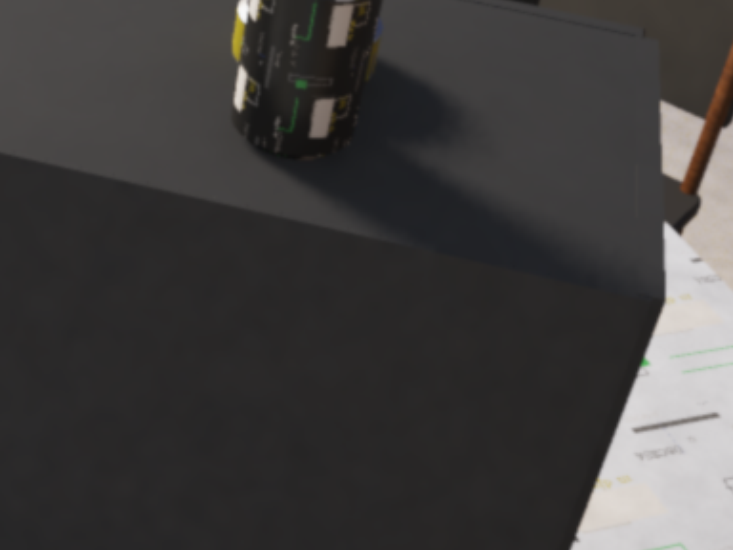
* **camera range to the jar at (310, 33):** 81.7cm
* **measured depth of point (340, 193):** 85.1cm
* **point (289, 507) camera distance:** 94.3cm
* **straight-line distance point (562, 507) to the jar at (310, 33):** 30.2cm
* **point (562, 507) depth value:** 91.3cm
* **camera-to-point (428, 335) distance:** 85.6cm
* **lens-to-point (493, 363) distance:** 86.1cm
